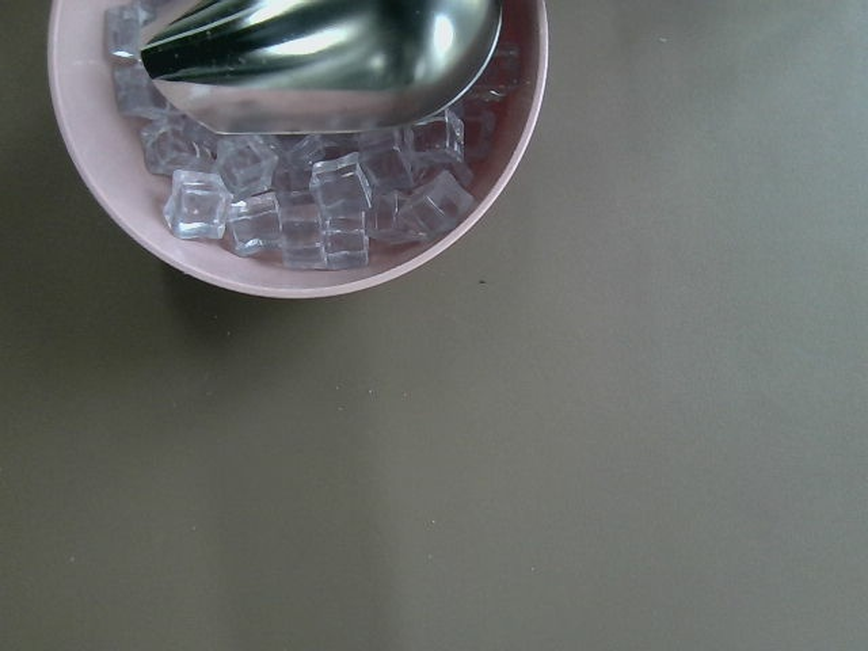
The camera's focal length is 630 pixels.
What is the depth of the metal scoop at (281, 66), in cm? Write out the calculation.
Real span ≈ 14.1 cm
Endpoints: (144, 66), (484, 66)
Span in the image = 484 − 144 = 340 px
Depth = focal length × real span / span in the image = 630 × 14.1 / 340 = 26.1 cm
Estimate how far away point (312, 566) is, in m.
0.34
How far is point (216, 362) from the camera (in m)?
0.34
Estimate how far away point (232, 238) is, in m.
0.29
